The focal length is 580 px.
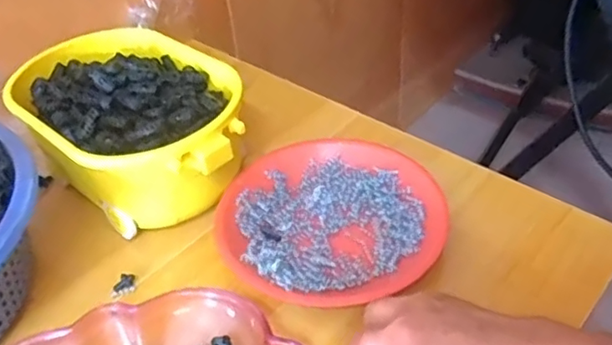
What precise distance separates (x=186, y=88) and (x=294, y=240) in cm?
18.3

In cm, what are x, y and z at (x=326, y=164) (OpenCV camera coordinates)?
(2.0, -0.8, 56.3)

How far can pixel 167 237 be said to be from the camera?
0.53 meters

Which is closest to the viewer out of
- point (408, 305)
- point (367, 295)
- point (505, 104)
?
point (408, 305)

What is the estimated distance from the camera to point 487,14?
149.7 centimetres

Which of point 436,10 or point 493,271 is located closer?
point 493,271

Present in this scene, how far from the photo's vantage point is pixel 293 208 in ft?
1.74

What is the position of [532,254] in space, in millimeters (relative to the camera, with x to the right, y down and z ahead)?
(191, 70, 492)

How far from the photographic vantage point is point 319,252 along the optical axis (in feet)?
1.61

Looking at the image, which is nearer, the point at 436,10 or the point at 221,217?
the point at 221,217

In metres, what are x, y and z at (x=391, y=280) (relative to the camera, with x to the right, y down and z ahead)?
(0.067, 0.084, 0.453)

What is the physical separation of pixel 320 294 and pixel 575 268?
21.1cm

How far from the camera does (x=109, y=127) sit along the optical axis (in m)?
0.50

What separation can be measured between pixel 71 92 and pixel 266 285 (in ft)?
0.90

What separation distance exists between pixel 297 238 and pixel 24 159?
0.23 meters

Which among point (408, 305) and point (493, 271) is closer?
point (408, 305)

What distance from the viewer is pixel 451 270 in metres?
0.50

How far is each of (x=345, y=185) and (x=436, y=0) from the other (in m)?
1.11

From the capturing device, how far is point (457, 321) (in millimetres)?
347

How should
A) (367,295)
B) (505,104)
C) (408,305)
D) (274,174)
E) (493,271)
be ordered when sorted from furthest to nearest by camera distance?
(505,104)
(274,174)
(493,271)
(367,295)
(408,305)

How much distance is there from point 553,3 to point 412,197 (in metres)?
1.12

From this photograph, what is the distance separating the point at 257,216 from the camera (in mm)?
521

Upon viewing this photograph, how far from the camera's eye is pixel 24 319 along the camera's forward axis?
1.684 feet
